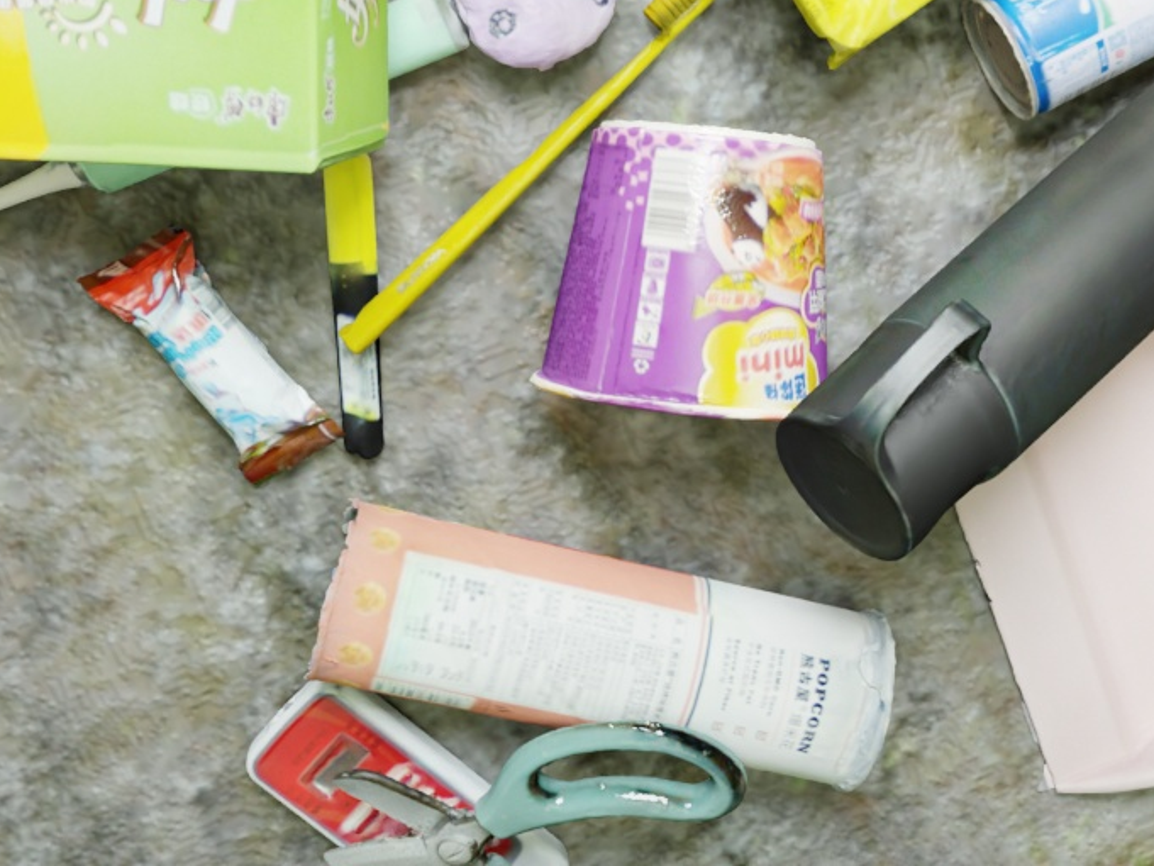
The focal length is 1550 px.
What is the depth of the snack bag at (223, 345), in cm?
58.1
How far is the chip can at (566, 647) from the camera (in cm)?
59.8
